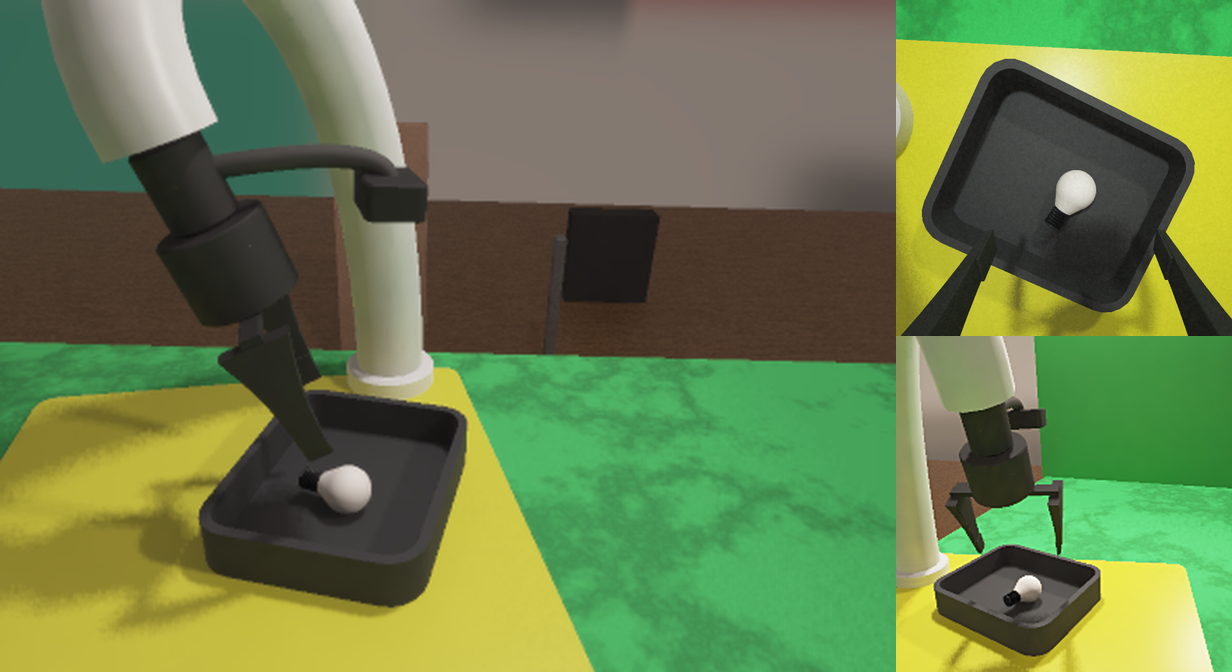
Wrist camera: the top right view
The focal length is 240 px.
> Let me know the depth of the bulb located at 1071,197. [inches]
roughly 7.7 in
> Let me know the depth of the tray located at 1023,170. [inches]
roughly 9.1 in
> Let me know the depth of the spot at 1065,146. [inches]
roughly 8.9 in
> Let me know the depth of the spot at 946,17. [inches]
roughly 9.0 in
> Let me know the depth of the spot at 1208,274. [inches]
roughly 9.1 in
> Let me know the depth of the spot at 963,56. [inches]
roughly 9.0 in
